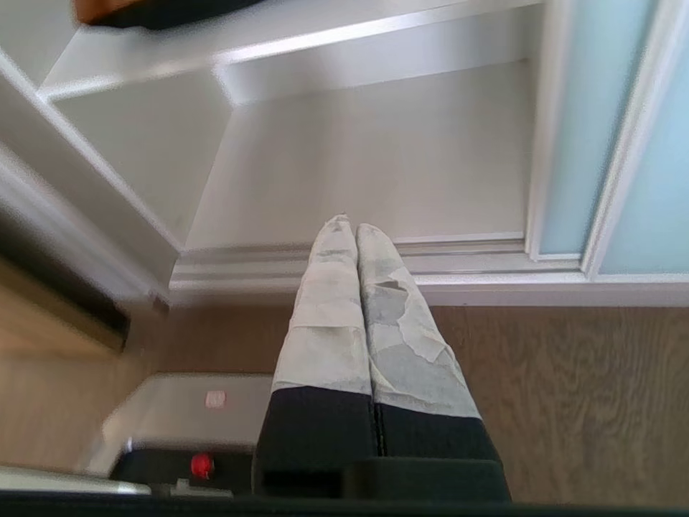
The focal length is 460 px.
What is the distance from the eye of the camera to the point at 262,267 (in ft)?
3.143

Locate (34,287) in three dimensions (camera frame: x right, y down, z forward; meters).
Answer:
(-0.573, 0.054, 0.812)

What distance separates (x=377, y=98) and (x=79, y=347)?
883mm

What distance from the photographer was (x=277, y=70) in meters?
1.093

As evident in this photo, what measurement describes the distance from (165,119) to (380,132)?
46.4 cm

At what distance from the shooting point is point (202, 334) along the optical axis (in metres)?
1.011

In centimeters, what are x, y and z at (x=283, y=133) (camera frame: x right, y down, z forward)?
(-15.0, -30.3, 111.7)

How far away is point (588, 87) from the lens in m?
0.520

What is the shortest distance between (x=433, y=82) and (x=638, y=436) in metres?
0.780

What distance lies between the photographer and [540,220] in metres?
0.736

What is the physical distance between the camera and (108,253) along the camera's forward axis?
33.48 inches

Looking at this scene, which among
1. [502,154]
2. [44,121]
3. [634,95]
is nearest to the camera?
[634,95]

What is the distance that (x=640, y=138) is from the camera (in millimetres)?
531

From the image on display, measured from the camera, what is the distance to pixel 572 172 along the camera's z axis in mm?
636

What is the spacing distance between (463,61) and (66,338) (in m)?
1.048

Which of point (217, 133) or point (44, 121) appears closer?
point (44, 121)

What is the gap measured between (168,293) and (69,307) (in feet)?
0.664

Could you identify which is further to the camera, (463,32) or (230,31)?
(463,32)

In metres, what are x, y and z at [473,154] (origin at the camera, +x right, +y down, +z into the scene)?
(0.254, -0.206, 0.941)

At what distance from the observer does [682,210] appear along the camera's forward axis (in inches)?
24.77

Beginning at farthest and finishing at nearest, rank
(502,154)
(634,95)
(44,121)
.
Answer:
(502,154), (44,121), (634,95)

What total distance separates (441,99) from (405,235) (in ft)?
1.128
